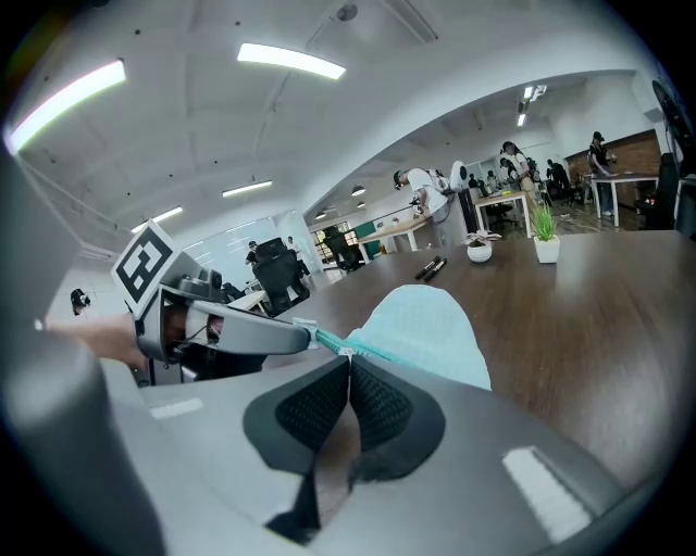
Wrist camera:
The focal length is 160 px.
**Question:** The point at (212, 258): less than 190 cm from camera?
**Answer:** no

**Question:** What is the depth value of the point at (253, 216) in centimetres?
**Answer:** 413 cm

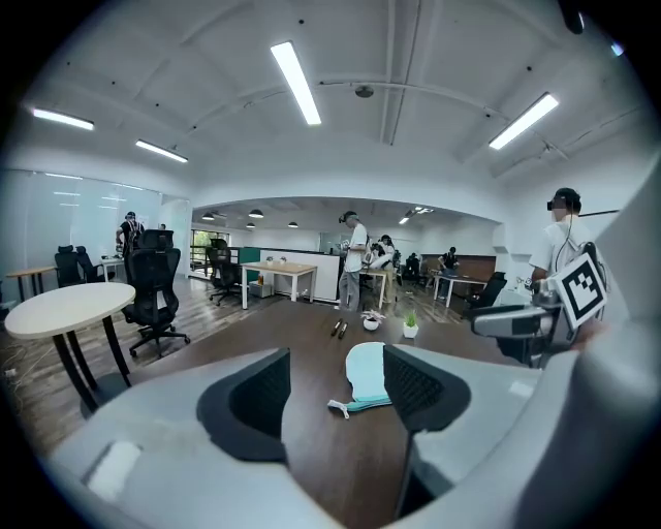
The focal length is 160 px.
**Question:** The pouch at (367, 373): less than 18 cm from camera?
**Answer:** no

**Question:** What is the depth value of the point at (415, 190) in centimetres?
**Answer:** 252 cm

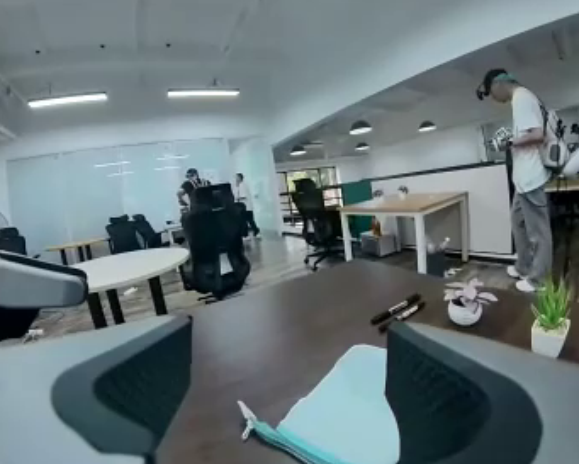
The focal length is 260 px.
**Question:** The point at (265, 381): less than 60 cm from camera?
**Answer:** yes

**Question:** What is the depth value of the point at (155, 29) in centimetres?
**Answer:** 277 cm

